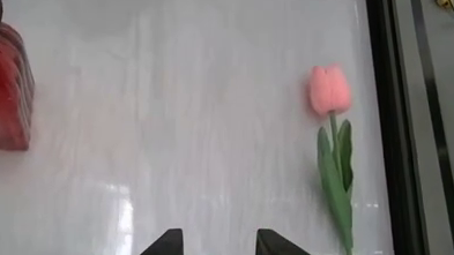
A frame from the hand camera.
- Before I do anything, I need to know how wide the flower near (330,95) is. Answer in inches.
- Around 1.4 inches, I'd say.
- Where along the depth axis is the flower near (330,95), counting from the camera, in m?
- I'd estimate 0.319 meters.
